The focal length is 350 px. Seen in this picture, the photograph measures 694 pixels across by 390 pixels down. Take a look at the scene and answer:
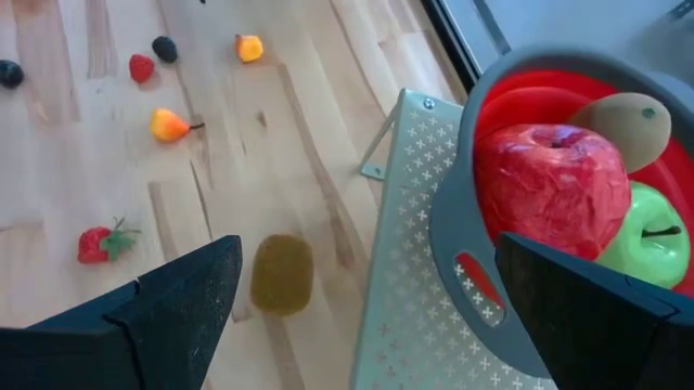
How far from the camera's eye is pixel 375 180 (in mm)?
402

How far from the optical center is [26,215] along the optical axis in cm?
31.0

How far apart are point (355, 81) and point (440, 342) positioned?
32.2 cm

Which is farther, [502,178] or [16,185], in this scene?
[16,185]

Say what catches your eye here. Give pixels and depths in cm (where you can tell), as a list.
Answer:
- green apple [640, 233]: 19.7 cm
- perforated metal rack [423, 248]
- brown kiwi [283, 273]: 30.6 cm
- red apple [552, 179]: 15.4 cm

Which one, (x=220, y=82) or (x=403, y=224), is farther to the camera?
(x=220, y=82)

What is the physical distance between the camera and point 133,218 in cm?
33.0

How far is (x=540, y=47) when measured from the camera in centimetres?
21.5

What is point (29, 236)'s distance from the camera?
0.305m

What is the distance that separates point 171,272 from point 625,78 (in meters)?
0.290

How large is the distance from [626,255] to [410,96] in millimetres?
176

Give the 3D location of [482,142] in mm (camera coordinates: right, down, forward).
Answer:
(73, -27, 188)

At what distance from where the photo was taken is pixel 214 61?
40.3 cm

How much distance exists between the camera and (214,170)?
362mm

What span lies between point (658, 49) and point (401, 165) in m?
2.607

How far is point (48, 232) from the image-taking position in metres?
0.309

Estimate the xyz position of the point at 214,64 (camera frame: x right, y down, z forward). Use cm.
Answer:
(-15.0, -14.6, 40.2)

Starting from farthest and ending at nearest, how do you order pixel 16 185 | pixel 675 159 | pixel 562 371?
pixel 16 185, pixel 675 159, pixel 562 371
